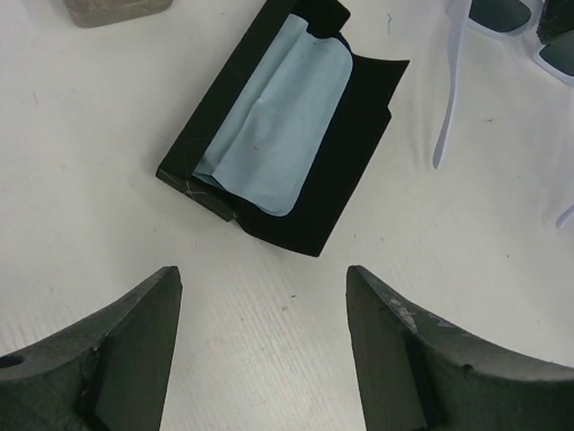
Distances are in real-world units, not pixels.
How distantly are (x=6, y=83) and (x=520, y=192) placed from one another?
1.201ft

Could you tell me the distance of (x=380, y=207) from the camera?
0.307 metres

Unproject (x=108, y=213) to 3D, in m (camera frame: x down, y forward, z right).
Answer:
(-0.001, 0.245, -0.102)

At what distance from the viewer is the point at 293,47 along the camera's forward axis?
0.978ft

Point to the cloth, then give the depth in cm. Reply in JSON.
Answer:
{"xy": [278, 119], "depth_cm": 28.3}

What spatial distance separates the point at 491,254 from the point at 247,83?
217 mm

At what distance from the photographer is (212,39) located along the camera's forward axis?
0.946 feet

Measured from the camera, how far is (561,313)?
13.48 inches

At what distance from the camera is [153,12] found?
276 millimetres

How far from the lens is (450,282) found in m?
0.314

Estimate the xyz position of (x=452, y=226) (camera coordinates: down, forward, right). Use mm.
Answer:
(8, 323, 120)

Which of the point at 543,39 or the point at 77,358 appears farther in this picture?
the point at 543,39

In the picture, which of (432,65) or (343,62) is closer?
(343,62)

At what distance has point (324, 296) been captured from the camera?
28.0 centimetres

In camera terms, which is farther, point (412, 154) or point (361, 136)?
point (412, 154)

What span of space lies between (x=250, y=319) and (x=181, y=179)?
93 millimetres

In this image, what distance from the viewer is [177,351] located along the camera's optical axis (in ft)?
0.800

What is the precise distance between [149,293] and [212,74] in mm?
205
